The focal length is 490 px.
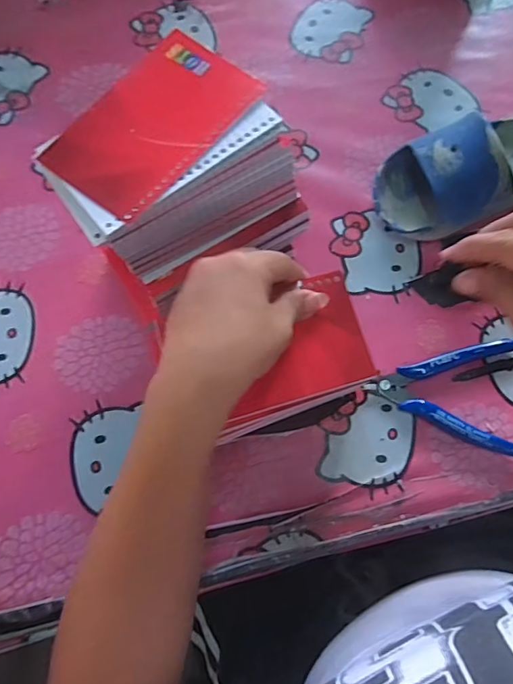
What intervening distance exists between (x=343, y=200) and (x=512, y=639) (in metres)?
0.34

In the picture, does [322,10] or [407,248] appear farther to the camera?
[322,10]

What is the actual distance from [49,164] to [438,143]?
280mm

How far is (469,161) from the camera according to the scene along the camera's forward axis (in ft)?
1.20

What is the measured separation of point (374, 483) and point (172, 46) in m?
0.33

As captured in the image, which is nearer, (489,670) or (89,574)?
(489,670)

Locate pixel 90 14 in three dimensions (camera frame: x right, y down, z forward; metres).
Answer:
(-0.157, -0.322, 0.530)

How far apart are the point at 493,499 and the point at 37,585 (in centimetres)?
32.0

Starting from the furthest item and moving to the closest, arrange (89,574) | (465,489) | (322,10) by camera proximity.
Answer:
(322,10)
(465,489)
(89,574)

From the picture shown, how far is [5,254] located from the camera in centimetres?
44.8

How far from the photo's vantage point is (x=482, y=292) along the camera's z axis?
282 mm

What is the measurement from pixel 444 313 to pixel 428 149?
132 mm

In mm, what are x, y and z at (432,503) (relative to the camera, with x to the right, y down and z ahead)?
(127, 116, 333)

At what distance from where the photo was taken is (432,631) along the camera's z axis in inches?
8.60

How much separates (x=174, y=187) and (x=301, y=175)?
16.6 centimetres

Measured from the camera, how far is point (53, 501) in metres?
0.37

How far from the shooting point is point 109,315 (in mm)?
417

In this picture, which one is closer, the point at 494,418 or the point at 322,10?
the point at 494,418

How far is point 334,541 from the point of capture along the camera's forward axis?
0.34m

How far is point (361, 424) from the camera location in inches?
14.25

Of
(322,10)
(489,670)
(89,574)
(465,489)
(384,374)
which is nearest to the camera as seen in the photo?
(489,670)

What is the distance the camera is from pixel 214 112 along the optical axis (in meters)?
0.33

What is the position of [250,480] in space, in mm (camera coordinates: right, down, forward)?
(-2, 102, 362)
